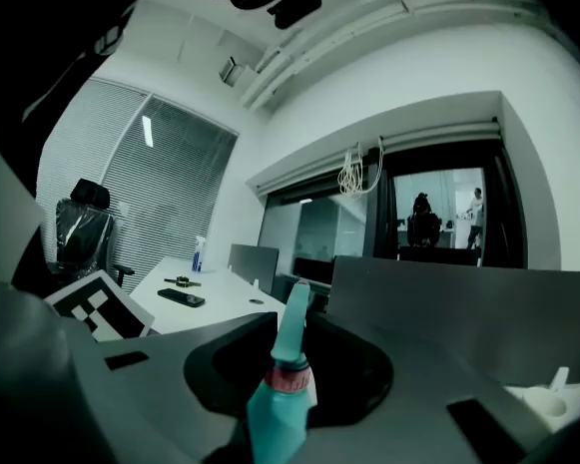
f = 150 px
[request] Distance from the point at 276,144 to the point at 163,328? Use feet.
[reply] 5.2
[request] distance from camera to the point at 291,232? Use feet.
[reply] 5.4
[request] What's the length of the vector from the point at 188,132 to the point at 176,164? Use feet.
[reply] 1.3
